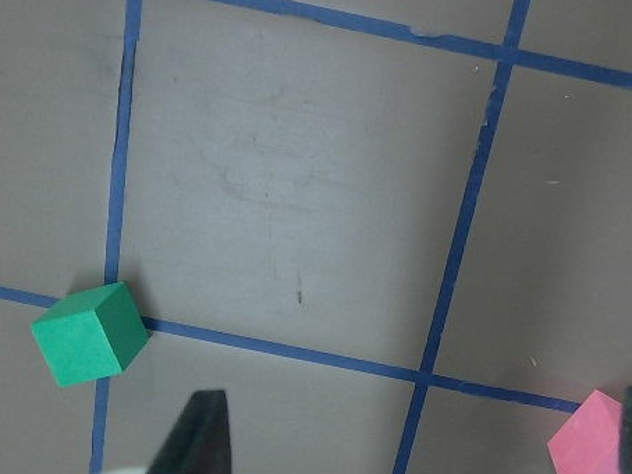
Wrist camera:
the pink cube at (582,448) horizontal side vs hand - Right.
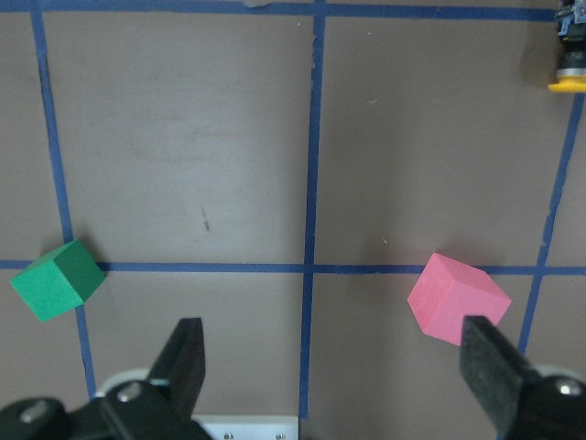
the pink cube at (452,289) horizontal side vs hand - Right.
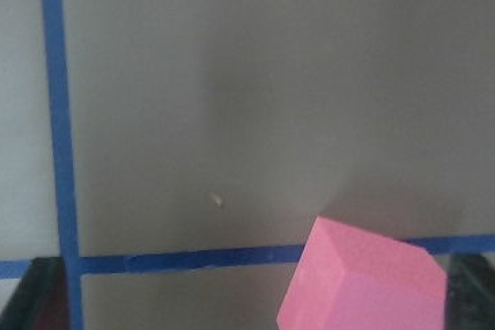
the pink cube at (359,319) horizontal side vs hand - Right.
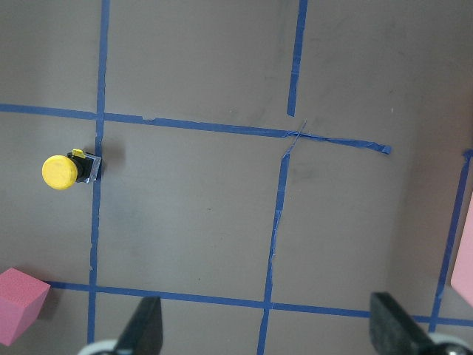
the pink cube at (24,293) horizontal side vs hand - Left.
